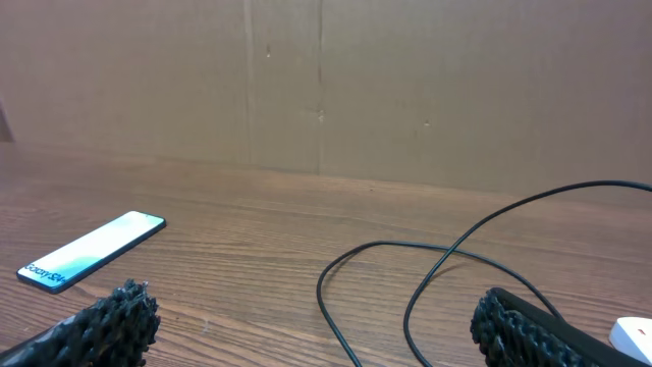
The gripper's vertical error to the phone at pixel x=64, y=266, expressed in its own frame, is 18 centimeters down.
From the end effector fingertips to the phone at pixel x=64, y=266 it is 42 centimeters.
